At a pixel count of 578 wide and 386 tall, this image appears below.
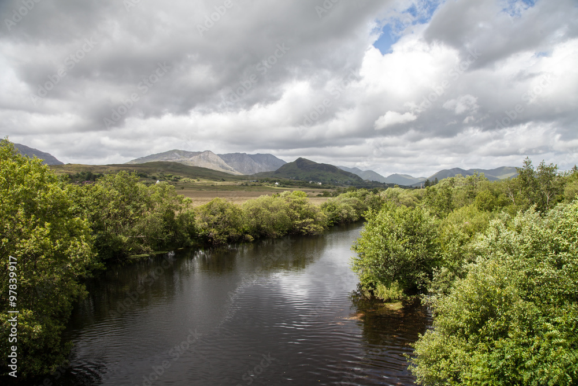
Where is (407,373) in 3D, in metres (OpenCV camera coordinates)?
(8.74, 13.27, 21.08)

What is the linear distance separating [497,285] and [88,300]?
140ft

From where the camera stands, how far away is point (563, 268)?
13680 mm

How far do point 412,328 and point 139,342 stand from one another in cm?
2574

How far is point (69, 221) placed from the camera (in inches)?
975

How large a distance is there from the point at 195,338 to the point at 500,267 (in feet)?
82.6

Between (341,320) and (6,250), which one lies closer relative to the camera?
(6,250)

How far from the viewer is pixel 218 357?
23.9 metres

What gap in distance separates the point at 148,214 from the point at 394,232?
48.3m

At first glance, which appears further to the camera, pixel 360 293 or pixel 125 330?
pixel 360 293

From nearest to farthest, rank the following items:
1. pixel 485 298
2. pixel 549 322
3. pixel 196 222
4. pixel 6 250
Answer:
pixel 549 322
pixel 485 298
pixel 6 250
pixel 196 222

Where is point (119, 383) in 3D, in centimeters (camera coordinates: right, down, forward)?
(-1222, 1378, 2070)

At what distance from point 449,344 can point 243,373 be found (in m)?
14.7

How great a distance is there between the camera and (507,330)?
1406 cm

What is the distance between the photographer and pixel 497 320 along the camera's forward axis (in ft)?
45.9

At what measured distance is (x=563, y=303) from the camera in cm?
1322

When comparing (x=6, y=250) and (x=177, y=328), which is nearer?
(x=6, y=250)

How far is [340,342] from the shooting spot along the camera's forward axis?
2580 cm

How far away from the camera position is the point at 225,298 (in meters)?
36.9

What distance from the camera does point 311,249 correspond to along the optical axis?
223 feet

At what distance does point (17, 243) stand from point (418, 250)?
35.7 m

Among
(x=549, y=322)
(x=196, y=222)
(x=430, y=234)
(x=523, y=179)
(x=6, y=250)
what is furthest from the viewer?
(x=196, y=222)

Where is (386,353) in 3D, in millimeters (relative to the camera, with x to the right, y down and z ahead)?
(8164, 13341, 23875)
